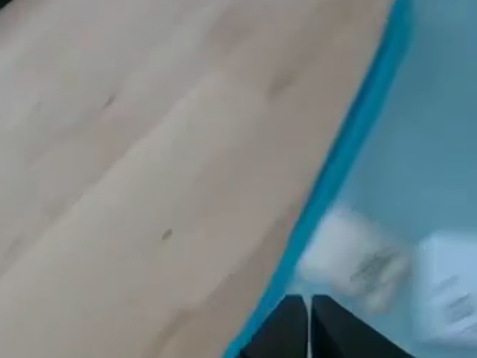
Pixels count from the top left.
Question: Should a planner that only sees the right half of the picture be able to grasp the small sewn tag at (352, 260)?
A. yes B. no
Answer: A

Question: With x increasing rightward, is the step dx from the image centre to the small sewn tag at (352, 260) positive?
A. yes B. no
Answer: A

